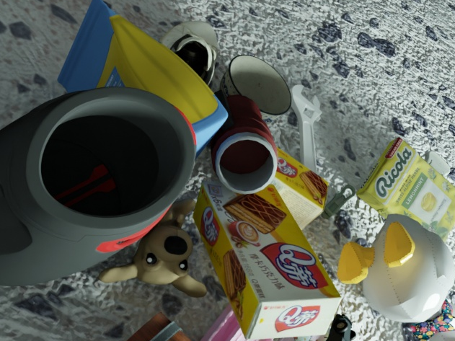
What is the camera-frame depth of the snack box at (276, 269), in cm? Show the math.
Edge pixels: (212, 180), (285, 337)
Real span across the line of sight: about 21.4 cm
Span in the image = sqrt((285 - 212)^2 + (337 - 180)^2) = 173 px
Focal length: about 660 px
Depth = focal length * real span / span in the image = 660 * 21.4 / 173 = 81.6 cm
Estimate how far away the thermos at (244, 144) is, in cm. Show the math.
Edge pixels: (243, 95), (242, 194)
Real span across the line of sight: about 13.3 cm
Span in the image = sqrt((243 - 242)^2 + (194 - 95)^2) = 99 px
Depth = focal length * real span / span in the image = 660 * 13.3 / 99 = 88.7 cm
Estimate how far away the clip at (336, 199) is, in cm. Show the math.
Edge pixels: (353, 186), (322, 217)
Real span across the line of sight: about 7.0 cm
Span in the image = sqrt((353 - 322)^2 + (217 - 186)^2) = 44 px
Depth = focal length * real span / span in the image = 660 * 7.0 / 44 = 105.0 cm
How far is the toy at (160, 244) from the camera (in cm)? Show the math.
Edge pixels: (101, 281), (199, 281)
Real span across the line of sight: about 11.6 cm
Span in the image = 199 - 101 = 98 px
Depth = focal length * real span / span in the image = 660 * 11.6 / 98 = 78.1 cm
